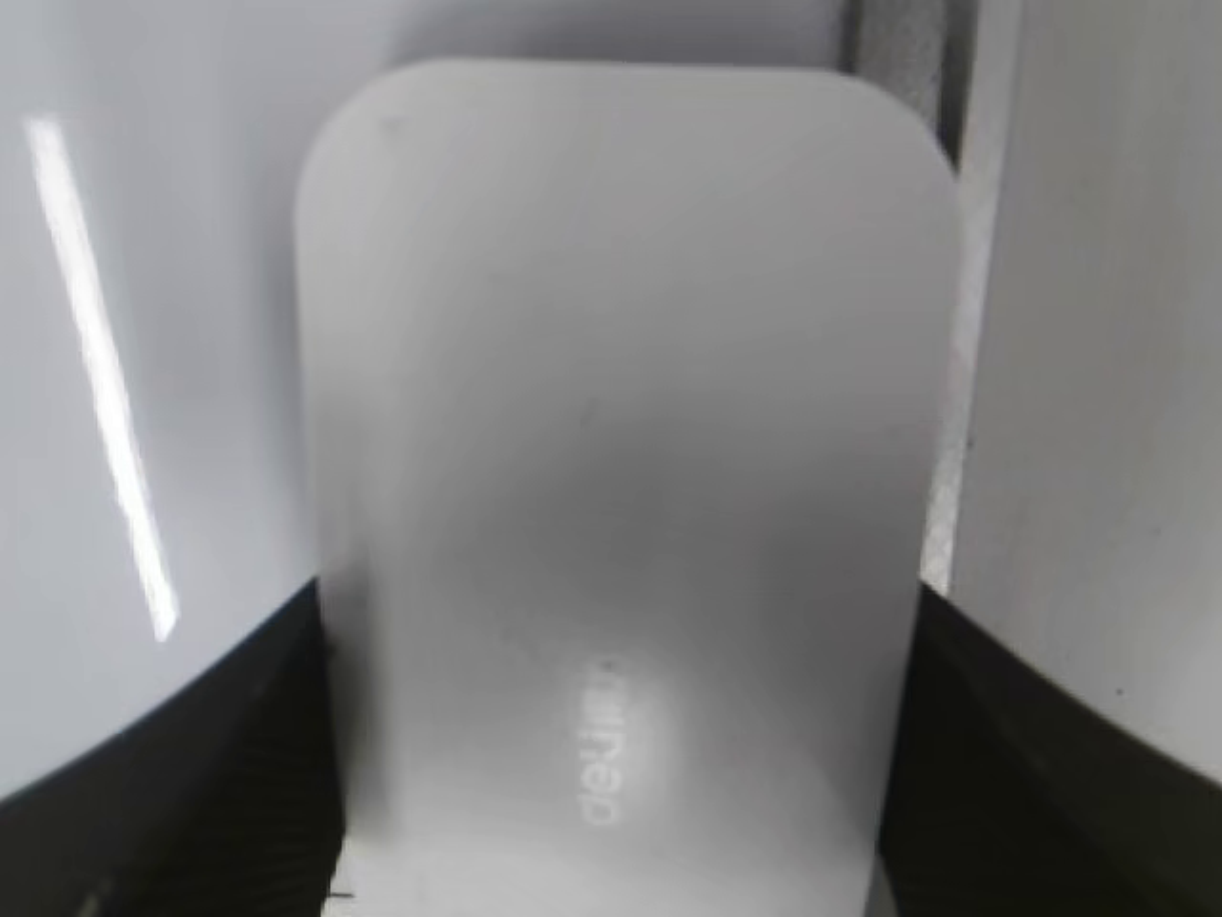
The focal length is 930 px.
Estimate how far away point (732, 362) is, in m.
0.085
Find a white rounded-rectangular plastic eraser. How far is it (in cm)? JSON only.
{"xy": [623, 480], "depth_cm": 8.9}
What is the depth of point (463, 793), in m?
0.101
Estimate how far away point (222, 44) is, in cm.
11.0
